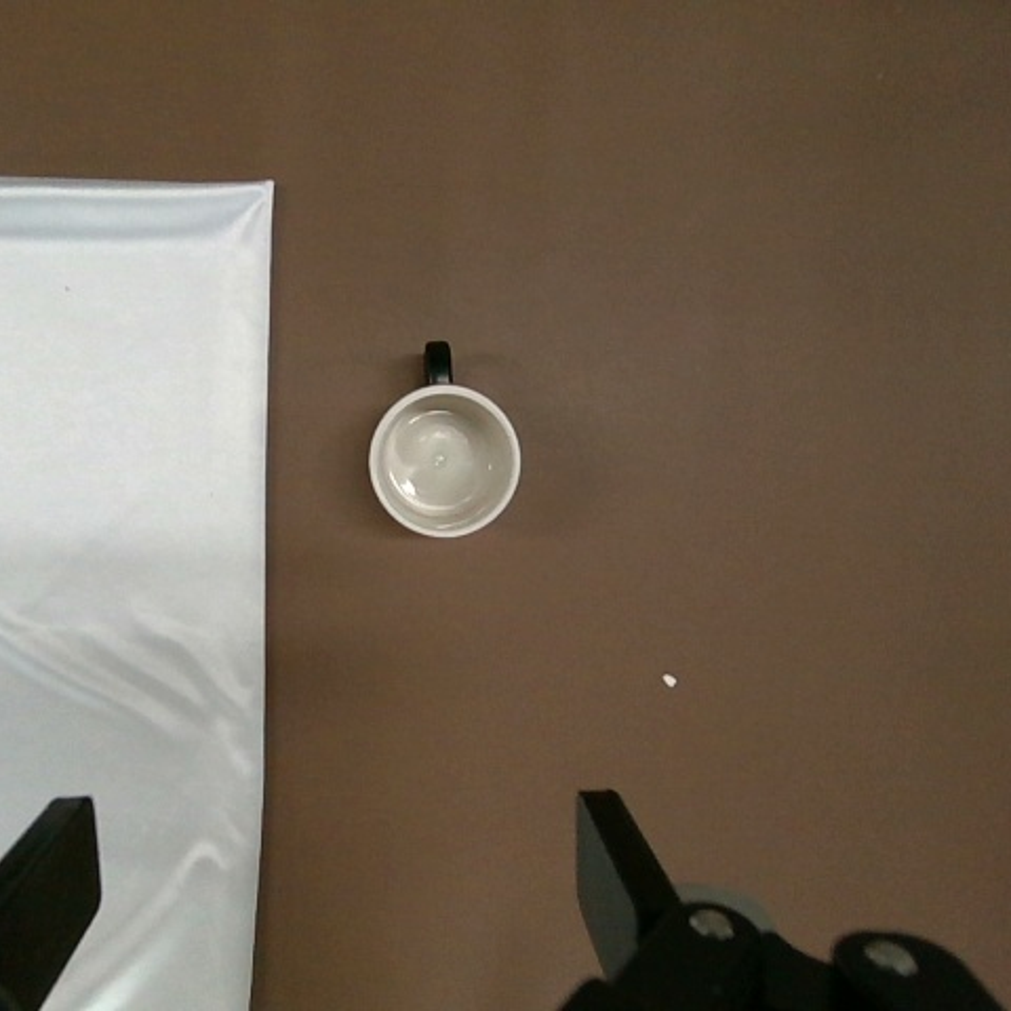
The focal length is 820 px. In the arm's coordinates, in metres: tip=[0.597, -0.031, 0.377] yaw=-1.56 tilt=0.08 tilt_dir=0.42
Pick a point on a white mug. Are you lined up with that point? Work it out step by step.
White mug: pixel (445, 447)
Going straight down, the gripper lands at: (390, 574)
Gap right in the image ≈ 0.036 m
Gap up in the image ≈ 0.082 m
Image right, in the arm's axes = (cos(yaw), sin(yaw)) = (cos(-1.56), sin(-1.56)) = (0.011, -1.000)
Image up, in the arm's axes = (-sin(yaw), cos(yaw)) = (1.000, 0.011)
Move = gap right × image right + gap up × image up = 0.036 × (0.011, -1.000) + 0.082 × (1.000, 0.011) = (0.082, -0.035) m
New position = tip + move = (0.597, -0.031) + (0.082, -0.035) = (0.679, -0.066) m
Length of the move = √(0.082² + (-0.035)²) = 0.089 m
Lined up (within 0.02 m)? 0.089 ≥ 0.02, so no
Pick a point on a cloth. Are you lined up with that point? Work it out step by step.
Cloth: pixel (5, 685)
Going straight down, the gripper lands at: (390, 574)
Gap right in the image ≈ -0.254 m
Gap up in the image ≈ -0.067 m
Image right, in the arm's axes = (cos(yaw), sin(yaw)) = (cos(-1.56), sin(-1.56)) = (0.011, -1.000)
Image up, in the arm's axes = (-sin(yaw), cos(yaw)) = (1.000, 0.011)
Move = gap right × image right + gap up × image up = -0.254 × (0.011, -1.000) + (-0.067) × (1.000, 0.011) = (-0.070, 0.253) m
New position = tip + move = (0.597, -0.031) + (-0.070, 0.253) = (0.527, 0.222) m
Length of the move = √((-0.070)² + 0.253²) = 0.263 m
Lined up (within 0.02 m)? 0.263 ≥ 0.02, so no
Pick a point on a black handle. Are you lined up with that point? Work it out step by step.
Black handle: pixel (437, 352)
Going straight down, the gripper lands at: (390, 574)
Gap right in the image ≈ 0.032 m
Gap up in the image ≈ 0.141 m
Image right, in the arm's axes = (cos(yaw), sin(yaw)) = (cos(-1.56), sin(-1.56)) = (0.011, -1.000)
Image up, in the arm's axes = (-sin(yaw), cos(yaw)) = (1.000, 0.011)
Move = gap right × image right + gap up × image up = 0.032 × (0.011, -1.000) + 0.141 × (1.000, 0.011) = (0.141, -0.030) m
New position = tip + move = (0.597, -0.031) + (0.141, -0.030) = (0.738, -0.061) m
Length of the move = √(0.141² + (-0.030)²) = 0.144 m
Lined up (within 0.02 m)? 0.144 ≥ 0.02, so no
